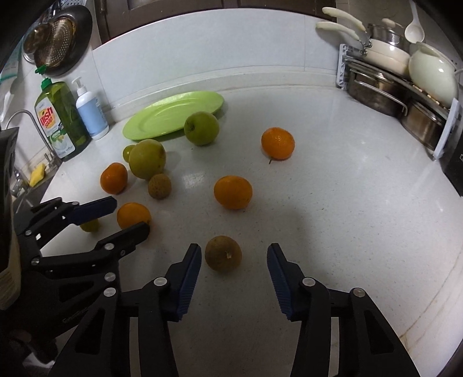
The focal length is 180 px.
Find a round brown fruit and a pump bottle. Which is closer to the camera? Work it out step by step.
Round brown fruit: pixel (222, 256), depth ≈ 11.9 cm
Pump bottle: pixel (91, 114), depth ≈ 29.3 cm
Compare the depths: 11.9 < 29.3
Closer: round brown fruit
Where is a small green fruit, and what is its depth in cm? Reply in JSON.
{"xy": [89, 226], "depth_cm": 15.7}
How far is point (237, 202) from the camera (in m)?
0.16
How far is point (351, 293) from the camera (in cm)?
6.1
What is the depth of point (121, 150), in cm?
27.8
